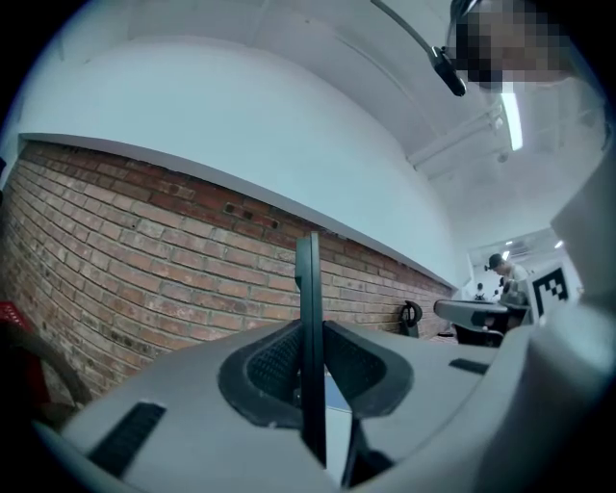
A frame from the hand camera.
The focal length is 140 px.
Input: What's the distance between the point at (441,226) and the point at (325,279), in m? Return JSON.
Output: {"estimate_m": 1.947}
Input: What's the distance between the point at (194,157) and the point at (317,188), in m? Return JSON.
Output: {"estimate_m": 0.465}
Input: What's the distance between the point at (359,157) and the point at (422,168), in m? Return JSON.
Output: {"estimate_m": 1.627}
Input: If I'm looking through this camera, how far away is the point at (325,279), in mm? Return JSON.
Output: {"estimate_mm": 664}
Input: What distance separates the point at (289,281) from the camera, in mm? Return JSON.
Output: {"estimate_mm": 579}
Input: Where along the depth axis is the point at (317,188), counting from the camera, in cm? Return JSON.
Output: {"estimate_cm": 57.2}
